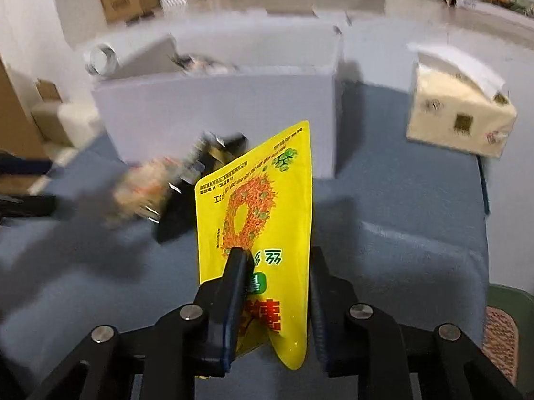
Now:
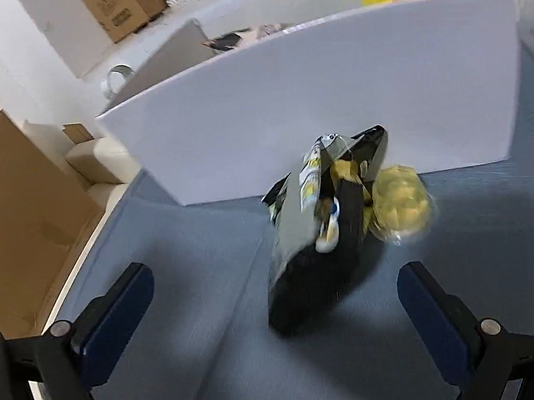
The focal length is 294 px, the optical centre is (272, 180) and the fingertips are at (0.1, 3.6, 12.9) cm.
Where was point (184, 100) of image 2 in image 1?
[143, 96]
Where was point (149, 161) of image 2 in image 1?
[112, 126]
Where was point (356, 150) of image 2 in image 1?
[224, 145]
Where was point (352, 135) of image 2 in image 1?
[225, 138]
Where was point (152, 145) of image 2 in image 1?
[114, 119]
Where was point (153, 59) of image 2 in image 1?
[134, 59]
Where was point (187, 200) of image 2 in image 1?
[127, 159]
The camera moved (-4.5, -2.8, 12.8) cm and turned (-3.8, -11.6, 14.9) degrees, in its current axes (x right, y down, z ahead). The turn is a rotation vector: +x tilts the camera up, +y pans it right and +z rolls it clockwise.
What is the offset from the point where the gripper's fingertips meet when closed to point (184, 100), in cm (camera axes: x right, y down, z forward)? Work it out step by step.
In image 1: (143, 96)
Lens distortion: too large to triangulate
Estimated depth ≈ 16.9 cm
Right of the camera ≈ -5.4 cm
Down from the camera ≈ -4.9 cm
From the fingertips = (right, down, depth) - fingertips = (-5.4, -4.9, 16.9) - (0.1, 3.6, 12.9) = (-5.5, -8.5, 4.0) cm
Between the fingers? no
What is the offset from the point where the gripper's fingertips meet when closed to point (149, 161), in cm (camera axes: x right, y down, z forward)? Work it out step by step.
In image 1: (112, 126)
Lens distortion: too large to triangulate
Estimated depth ≈ 22.8 cm
Right of the camera ≈ -10.2 cm
Down from the camera ≈ -1.6 cm
From the fingertips = (right, down, depth) - fingertips = (-10.2, -1.6, 22.8) - (0.1, 3.6, 12.9) = (-10.3, -5.2, 9.9) cm
Between the fingers? no
